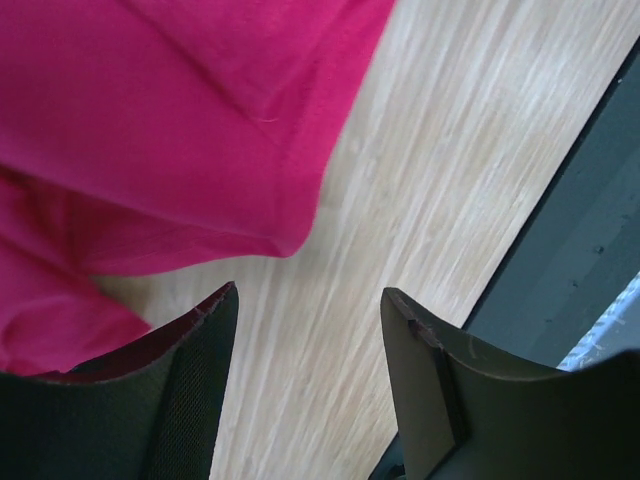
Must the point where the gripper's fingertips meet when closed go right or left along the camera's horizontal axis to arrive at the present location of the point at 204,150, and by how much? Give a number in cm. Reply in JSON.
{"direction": "left", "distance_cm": 3.6}

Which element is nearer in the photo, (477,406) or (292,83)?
(477,406)

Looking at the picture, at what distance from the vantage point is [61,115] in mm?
108

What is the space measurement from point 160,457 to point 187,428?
0.014m

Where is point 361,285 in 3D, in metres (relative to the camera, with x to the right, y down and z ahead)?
(0.021, 0.022, 0.202)

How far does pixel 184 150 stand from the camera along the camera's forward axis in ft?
0.421

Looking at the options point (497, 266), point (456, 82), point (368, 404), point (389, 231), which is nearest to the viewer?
point (456, 82)

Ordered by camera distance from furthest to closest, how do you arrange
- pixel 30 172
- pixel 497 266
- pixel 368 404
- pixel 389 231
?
1. pixel 368 404
2. pixel 497 266
3. pixel 389 231
4. pixel 30 172

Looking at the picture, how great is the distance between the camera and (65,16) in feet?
0.336

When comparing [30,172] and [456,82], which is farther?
[456,82]

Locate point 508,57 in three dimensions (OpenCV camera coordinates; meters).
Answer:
(0.073, -0.072, 0.151)

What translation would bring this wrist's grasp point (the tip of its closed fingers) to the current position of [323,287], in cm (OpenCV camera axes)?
(0.5, 0.4, 4.7)

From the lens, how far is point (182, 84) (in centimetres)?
12.1

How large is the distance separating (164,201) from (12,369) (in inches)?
3.52

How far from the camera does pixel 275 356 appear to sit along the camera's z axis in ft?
0.711

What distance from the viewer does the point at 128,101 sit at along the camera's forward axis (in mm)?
116

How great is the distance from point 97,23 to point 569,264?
0.832 ft

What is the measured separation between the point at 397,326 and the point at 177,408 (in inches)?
2.53

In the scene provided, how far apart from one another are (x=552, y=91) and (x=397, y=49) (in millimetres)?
76

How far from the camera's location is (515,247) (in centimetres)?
21.7

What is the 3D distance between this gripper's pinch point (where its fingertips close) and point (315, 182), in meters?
0.042

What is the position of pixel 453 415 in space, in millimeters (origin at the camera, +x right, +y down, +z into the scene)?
(25, 32, 72)

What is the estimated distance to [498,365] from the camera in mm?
72

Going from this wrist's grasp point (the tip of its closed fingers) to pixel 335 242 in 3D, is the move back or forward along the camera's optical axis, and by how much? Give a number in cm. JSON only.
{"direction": "forward", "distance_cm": 3.2}

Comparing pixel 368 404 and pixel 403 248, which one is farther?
pixel 368 404

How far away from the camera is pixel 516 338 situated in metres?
0.265

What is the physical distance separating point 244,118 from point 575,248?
0.200 m
